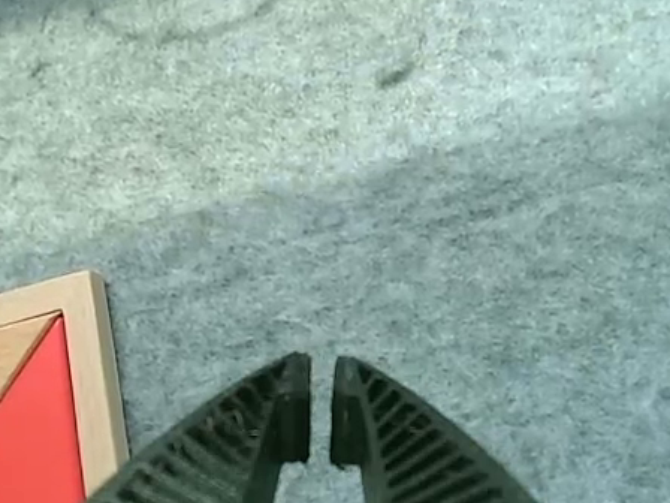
### The point at <68, 497> closer than 8 cm to the lens?
no

### The point at <154, 84> closer than 53 cm to the lens?
yes

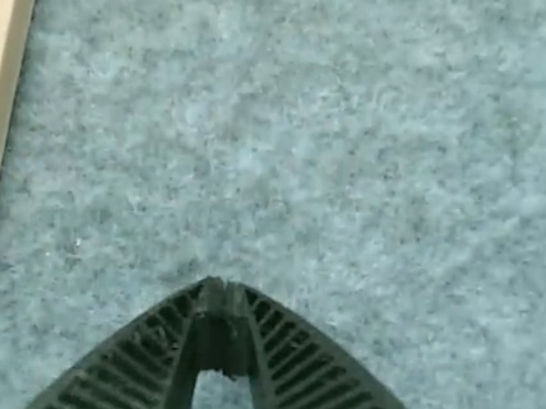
### The point at <440, 103> closer than 8.5 cm to the lens?
no

### The point at <118, 353> closer than 15 cm to the lens?
yes

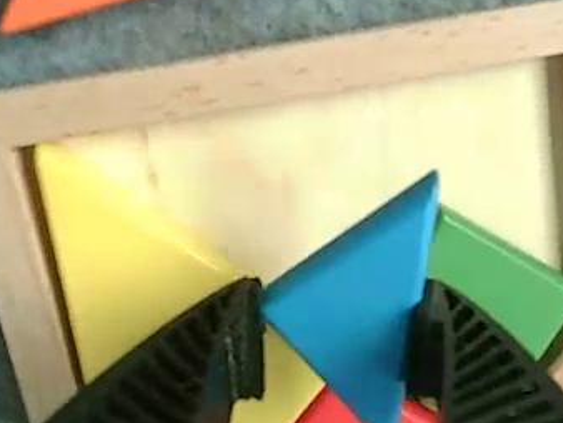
### The point at <470, 360> closer than 5 cm to the lens?
no

### The point at <210, 189> closer than 30 cm to the lens?
yes

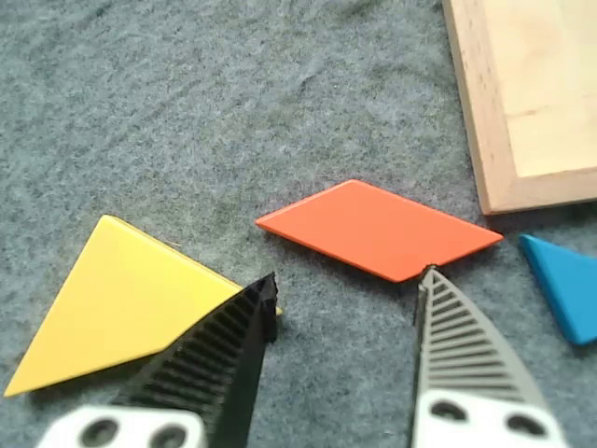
### The point at <401, 93> closer than 8.7 cm to the lens?
no

### The point at <572, 351> closer than 5.9 cm to the lens?
no

